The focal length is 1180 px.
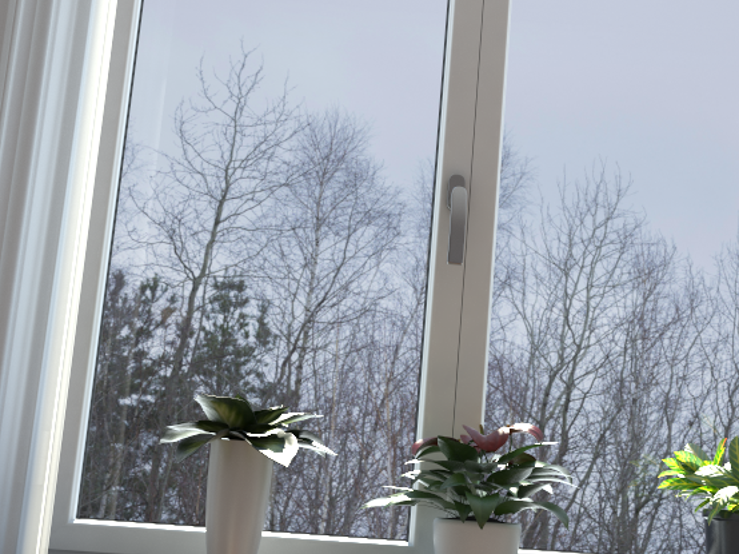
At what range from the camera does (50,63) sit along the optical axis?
1.95 metres

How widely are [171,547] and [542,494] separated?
2.24ft

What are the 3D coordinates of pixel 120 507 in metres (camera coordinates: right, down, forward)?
(-0.45, 0.42, 2.17)

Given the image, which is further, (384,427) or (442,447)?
(384,427)

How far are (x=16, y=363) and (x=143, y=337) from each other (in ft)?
1.25

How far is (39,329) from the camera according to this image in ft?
6.23

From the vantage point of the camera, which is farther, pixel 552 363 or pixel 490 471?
pixel 552 363

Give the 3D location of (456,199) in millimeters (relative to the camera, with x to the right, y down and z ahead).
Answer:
(162, -143, 2182)

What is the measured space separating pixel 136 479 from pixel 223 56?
32.3 inches

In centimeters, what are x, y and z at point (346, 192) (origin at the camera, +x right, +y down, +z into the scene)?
(-4, -16, 229)

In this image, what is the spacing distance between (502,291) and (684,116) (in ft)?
1.72

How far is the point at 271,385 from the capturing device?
7.29 feet

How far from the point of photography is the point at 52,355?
187 cm

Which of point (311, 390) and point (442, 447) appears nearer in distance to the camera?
point (442, 447)

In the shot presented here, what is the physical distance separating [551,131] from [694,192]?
31 centimetres

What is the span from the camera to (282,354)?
2233mm

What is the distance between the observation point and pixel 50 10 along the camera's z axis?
2.00 m

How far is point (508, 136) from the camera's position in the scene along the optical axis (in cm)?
233

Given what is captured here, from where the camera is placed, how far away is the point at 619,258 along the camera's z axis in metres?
2.30

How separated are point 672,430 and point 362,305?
64cm

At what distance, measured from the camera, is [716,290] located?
2.30 metres

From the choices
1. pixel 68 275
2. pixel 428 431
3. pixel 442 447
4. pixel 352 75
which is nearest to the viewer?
pixel 68 275

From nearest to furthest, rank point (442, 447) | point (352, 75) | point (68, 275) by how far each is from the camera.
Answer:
point (68, 275), point (442, 447), point (352, 75)
